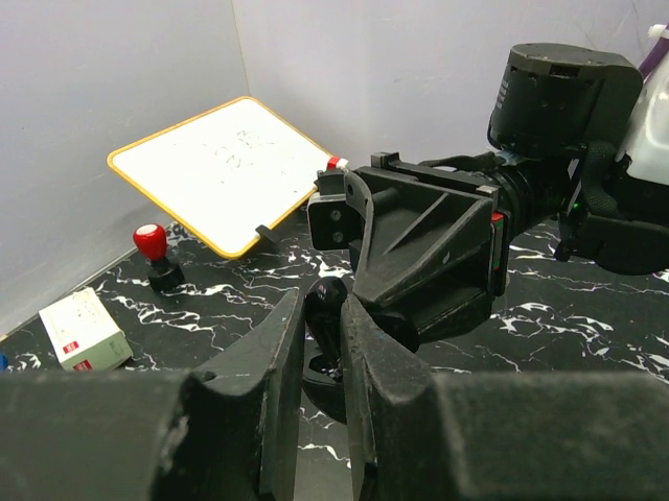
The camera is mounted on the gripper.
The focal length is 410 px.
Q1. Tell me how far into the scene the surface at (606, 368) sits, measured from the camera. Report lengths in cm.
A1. 33.4

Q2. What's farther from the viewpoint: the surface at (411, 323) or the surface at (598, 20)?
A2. surface at (598, 20)

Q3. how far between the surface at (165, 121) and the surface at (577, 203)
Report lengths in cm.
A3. 58.3

